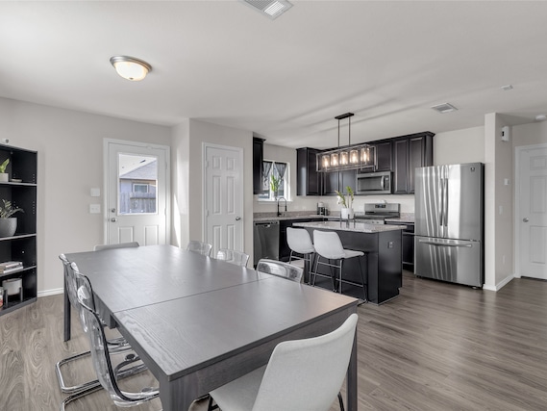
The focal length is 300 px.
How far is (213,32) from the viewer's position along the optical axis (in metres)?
2.23

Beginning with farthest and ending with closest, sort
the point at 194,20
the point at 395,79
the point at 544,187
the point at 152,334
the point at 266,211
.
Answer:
the point at 266,211 → the point at 544,187 → the point at 395,79 → the point at 194,20 → the point at 152,334

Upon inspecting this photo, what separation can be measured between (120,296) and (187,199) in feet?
10.2

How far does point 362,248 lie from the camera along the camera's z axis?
12.1ft

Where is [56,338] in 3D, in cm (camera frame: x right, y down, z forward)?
(-195, 119, 273)

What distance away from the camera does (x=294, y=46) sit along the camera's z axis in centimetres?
241

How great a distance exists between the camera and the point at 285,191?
694 centimetres

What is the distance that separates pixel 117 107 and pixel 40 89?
2.60 feet

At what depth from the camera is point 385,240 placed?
3631mm

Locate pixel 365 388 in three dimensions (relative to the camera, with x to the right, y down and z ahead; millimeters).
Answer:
(611, 1208, 1939)

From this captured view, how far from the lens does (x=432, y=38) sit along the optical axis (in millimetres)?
2237

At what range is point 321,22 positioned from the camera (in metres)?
2.09

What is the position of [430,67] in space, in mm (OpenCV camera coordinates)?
(1469, -1287, 2728)

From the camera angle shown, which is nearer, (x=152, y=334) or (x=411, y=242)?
(x=152, y=334)

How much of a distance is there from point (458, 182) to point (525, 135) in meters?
1.54

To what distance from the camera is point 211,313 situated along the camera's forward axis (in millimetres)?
1299

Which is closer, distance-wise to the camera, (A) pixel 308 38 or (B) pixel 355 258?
(A) pixel 308 38

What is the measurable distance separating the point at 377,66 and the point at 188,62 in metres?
1.73

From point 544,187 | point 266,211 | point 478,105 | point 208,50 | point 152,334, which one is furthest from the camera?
point 266,211

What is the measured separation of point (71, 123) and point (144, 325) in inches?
159

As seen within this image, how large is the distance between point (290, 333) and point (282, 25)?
6.69 ft

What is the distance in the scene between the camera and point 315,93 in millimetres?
3434

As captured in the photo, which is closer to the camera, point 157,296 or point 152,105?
point 157,296
